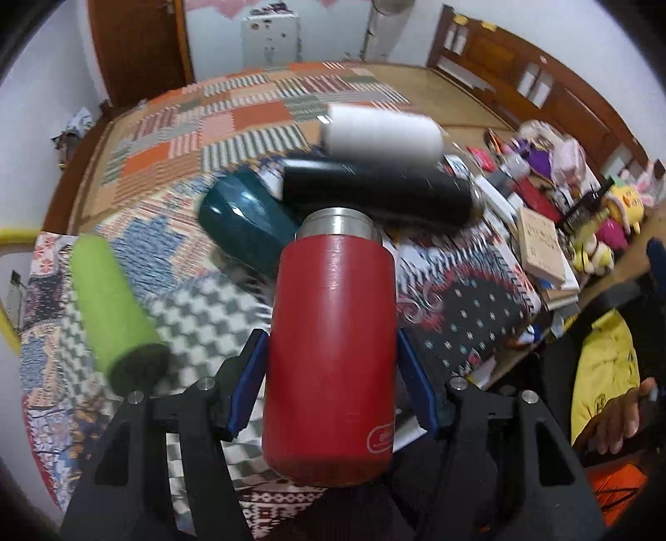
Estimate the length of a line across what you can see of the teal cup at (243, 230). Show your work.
Physical size ≈ 6.2 cm
Opposite edges: (228, 254), (270, 191)
Size in the image = √((270 − 228)² + (254 − 191)²) = 76 px
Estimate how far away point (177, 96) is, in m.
0.800
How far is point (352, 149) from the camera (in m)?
0.245
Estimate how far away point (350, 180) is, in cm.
21.9
